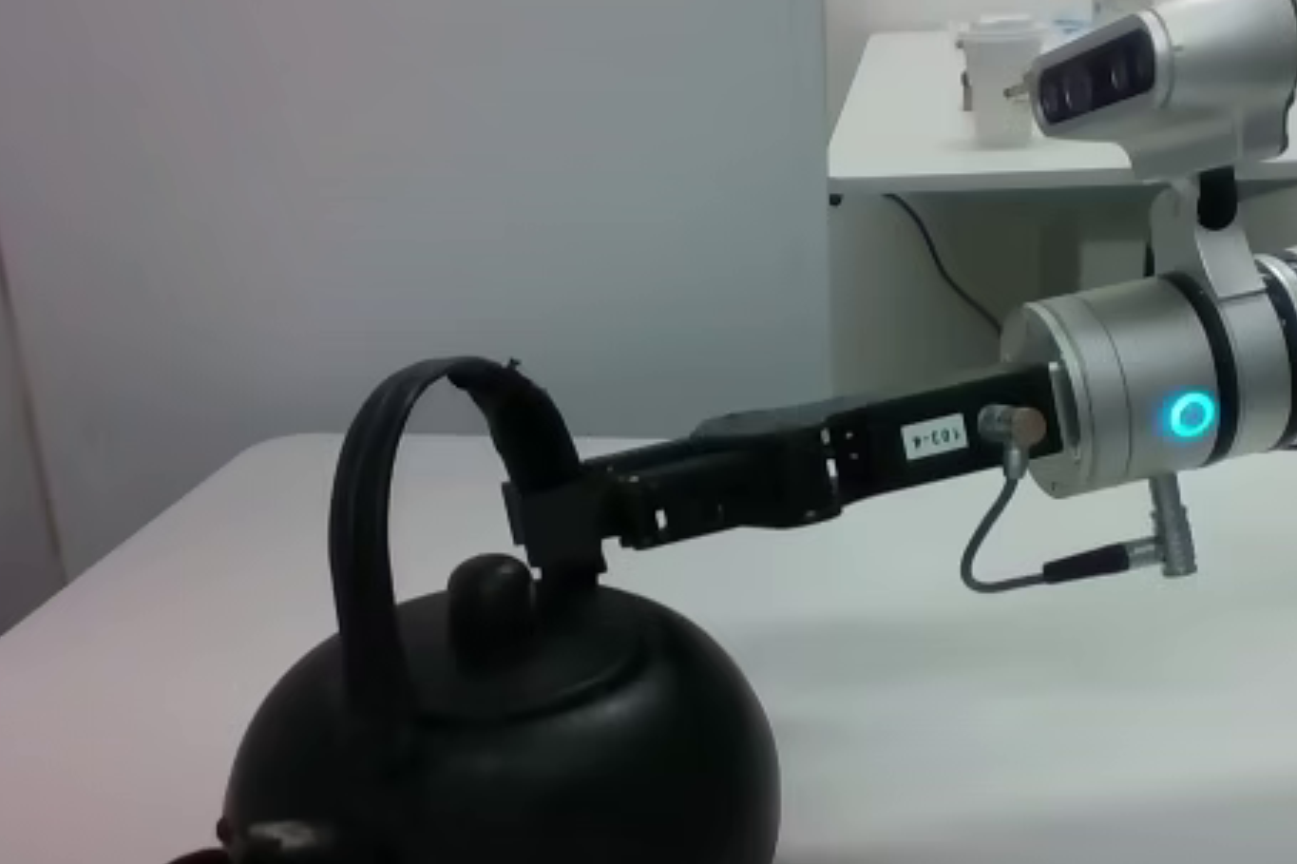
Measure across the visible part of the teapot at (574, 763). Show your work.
Physical size ≈ 12.1 cm
Opposite edges: (317, 647), (773, 854)
Apparent size = √((773 − 317)² + (854 − 647)²) = 501 px
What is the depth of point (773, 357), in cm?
85.5
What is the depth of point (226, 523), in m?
0.732
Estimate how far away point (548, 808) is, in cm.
37.8
